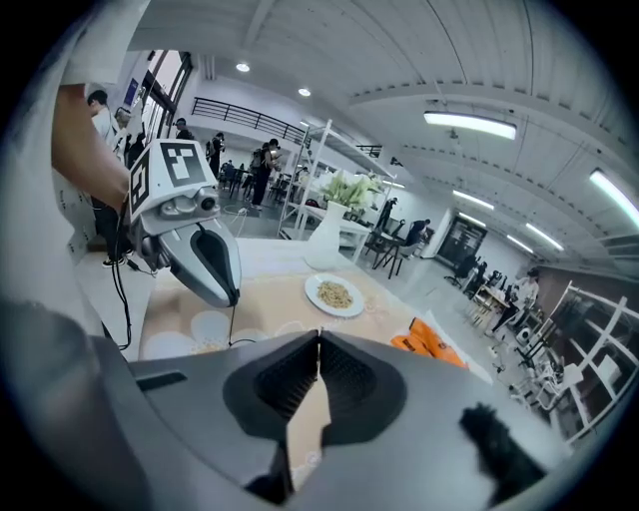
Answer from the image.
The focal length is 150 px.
depth reading for the spot at pixel x=329, y=309	30.8 cm
range to the spot at pixel x=351, y=379	6.5 cm
range to the spot at pixel x=265, y=257	42.4 cm
